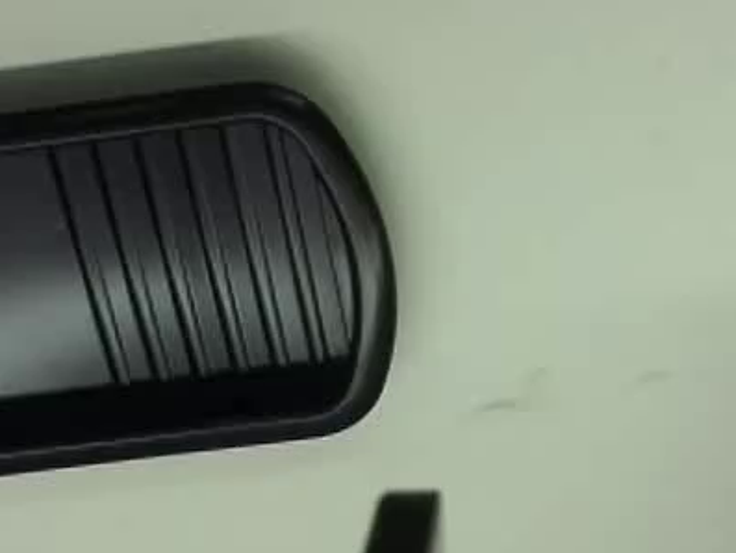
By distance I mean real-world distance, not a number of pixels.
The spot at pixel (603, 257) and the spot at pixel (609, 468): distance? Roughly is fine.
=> Somewhere around 10 cm.
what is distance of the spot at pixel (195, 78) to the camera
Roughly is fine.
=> Estimated at 56 cm.
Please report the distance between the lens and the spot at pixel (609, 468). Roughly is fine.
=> 61 cm or so.
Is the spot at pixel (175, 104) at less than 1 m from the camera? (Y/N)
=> Y
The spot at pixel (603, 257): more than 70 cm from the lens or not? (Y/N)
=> N
